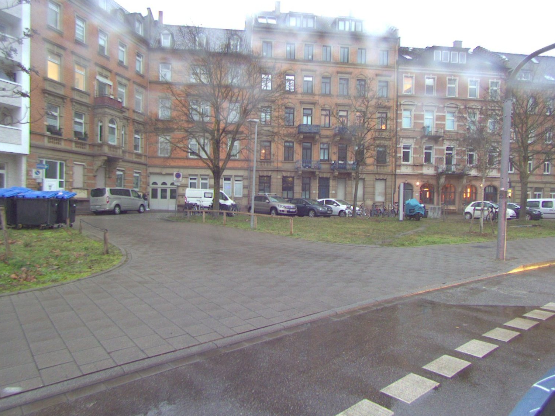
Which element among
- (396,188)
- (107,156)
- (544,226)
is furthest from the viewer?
(396,188)

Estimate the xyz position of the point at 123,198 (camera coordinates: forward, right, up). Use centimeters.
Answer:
(2697, -1170, 72)

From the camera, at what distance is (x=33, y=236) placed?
1106 centimetres

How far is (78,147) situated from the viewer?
27438 mm

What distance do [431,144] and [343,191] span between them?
1440 cm

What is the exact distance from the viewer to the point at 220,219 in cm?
2114

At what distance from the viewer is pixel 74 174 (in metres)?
27.5

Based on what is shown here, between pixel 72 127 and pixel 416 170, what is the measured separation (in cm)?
3404

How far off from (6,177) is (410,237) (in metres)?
25.1

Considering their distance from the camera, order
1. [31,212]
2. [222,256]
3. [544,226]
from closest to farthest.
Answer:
[222,256] < [31,212] < [544,226]

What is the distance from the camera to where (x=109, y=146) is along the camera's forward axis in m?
29.3

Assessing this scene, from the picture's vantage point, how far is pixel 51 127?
2910cm

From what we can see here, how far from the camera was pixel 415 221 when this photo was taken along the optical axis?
78.1ft

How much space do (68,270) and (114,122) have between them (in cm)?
2674

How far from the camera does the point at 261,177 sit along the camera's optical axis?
1641 inches

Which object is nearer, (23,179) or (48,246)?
(48,246)

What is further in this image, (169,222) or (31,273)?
(169,222)

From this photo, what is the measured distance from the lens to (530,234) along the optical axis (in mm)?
17916

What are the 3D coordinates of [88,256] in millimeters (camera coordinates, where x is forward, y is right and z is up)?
(7874, -4205, -1047)

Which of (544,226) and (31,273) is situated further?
(544,226)

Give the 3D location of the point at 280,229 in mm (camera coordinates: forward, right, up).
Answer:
(15846, 110, -879)

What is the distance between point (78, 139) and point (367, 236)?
2375 centimetres

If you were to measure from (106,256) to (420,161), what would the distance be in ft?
128
